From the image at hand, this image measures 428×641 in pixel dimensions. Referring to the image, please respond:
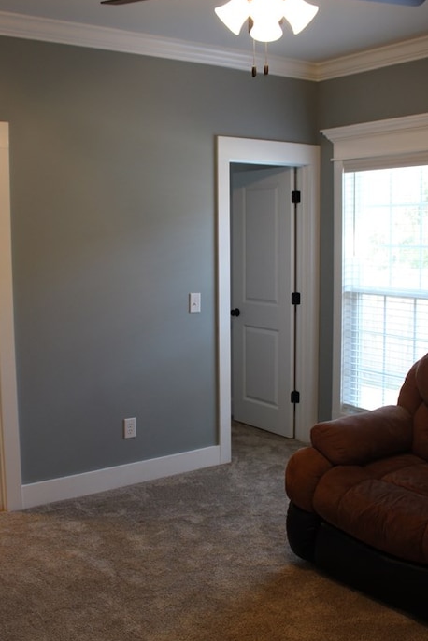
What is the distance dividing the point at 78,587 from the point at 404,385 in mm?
1890

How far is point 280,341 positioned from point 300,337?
0.60ft

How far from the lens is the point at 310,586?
10.6 feet

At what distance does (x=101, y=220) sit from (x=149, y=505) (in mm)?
1659

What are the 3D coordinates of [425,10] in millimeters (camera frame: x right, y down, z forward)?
(1087, -1593, 3722)

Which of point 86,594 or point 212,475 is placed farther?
point 212,475

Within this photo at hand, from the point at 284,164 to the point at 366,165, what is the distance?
58cm

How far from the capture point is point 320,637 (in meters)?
2.84

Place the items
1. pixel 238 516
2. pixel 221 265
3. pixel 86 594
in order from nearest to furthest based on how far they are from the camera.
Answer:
pixel 86 594, pixel 238 516, pixel 221 265

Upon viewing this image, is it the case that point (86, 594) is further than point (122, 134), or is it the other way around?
point (122, 134)

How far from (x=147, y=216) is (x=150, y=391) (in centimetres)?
108

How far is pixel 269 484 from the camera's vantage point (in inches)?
178

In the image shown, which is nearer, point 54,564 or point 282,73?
point 54,564

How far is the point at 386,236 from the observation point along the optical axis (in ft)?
15.6

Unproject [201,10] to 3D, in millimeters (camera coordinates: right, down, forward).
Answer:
(-64, -1573, 3689)

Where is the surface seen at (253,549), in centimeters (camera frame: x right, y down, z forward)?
(20, 112, 362)

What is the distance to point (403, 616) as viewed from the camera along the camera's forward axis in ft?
9.80

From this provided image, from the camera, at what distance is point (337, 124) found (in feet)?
16.4

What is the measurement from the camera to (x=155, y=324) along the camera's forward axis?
14.9 feet

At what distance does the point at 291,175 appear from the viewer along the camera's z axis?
5.20 metres

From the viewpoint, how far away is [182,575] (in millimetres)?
3355

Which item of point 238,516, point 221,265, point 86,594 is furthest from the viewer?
point 221,265

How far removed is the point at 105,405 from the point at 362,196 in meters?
2.17
